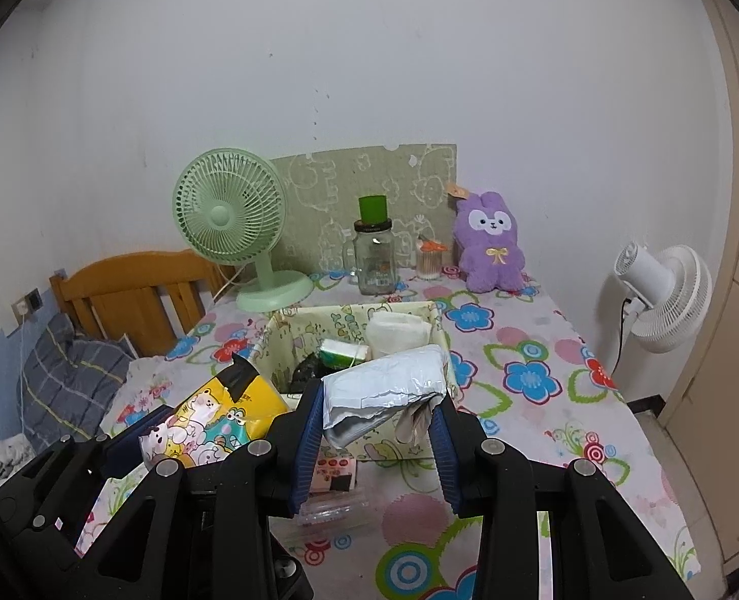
How far is the basket at 281,332 from me, looking through this camera, in centimetres?
36.9 cm.

Depth to the yellow pack at 215,413, please. I need it in centimetres.
11.9 cm.

Compute the depth of the flowered tablecloth at 530,418 in camera coordinates. I need it in centimetres.
30.2 cm.

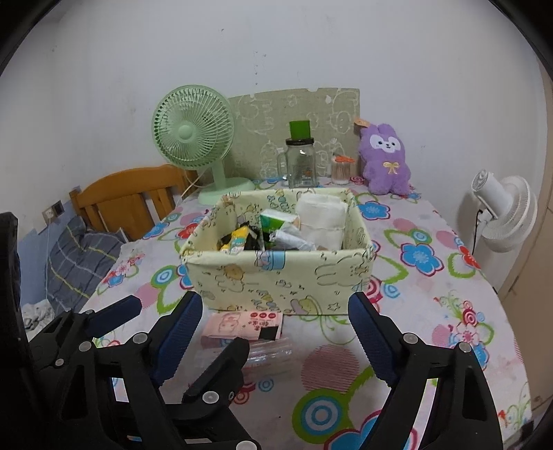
How far is the green desk fan at 197,138 from me, looking through this camera, in centimetres?
41.9 cm.

Depth to the pink tissue pack at 245,325, please. I need it in centimetres.
22.0 cm.

Compute the depth of the white folded cloth at 321,222 in camera coordinates. I need it in centimetres.
27.8 cm.

